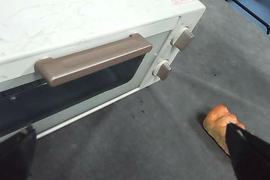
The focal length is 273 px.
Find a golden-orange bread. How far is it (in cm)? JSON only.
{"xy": [220, 124], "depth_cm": 49.7}
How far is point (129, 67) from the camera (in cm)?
40.3
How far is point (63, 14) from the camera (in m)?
0.284
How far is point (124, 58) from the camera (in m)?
0.296
